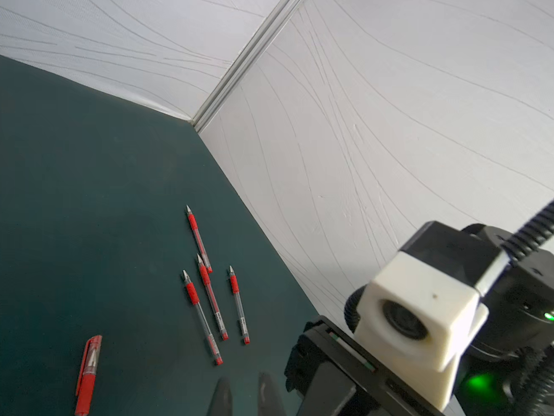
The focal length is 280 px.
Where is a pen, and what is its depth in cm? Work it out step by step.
Position in the image: (203, 271)
Edges: (197, 254), (226, 339)
Apparent size = sqrt((226 - 197)^2 + (339 - 254)^2) = 90 px
True size ≈ 13.5 cm
Distance from the camera = focal length * true size / apparent size = 280 * 13.5 / 90 = 42.0 cm
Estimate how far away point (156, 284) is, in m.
0.38
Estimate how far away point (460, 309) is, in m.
0.11
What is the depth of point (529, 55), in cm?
49.1
